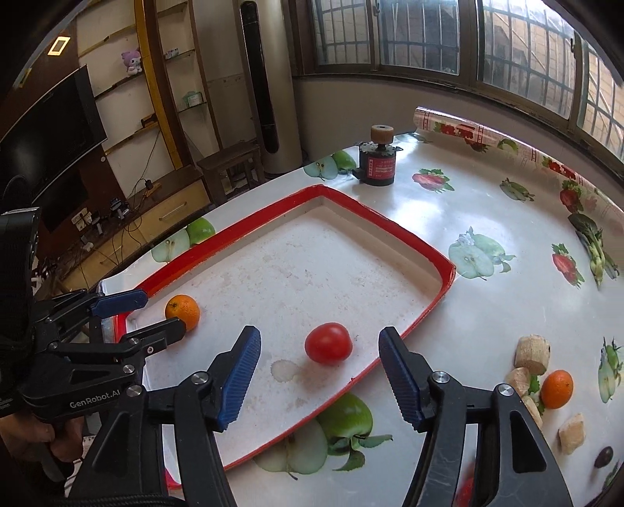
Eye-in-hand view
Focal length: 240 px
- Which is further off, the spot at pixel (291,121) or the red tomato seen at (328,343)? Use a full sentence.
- Between the spot at pixel (291,121) and the red tomato seen at (328,343), the one lying at greater depth is the spot at pixel (291,121).
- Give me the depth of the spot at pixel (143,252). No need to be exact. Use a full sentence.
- The range from the camera to the spot at pixel (143,252) is 141 cm.
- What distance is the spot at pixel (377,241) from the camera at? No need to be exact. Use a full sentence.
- From the viewpoint of this photo, the spot at pixel (377,241) is 26 cm away.
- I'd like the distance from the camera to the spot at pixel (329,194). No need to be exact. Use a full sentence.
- The spot at pixel (329,194) is at a depth of 30 cm.
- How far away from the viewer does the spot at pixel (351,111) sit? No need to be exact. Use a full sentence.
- The camera is separated from the spot at pixel (351,111) by 144 cm.
